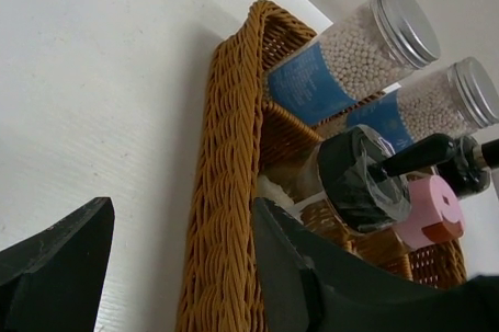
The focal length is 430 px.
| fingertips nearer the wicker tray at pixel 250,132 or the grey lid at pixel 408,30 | the wicker tray |
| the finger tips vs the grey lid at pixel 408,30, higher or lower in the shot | lower |
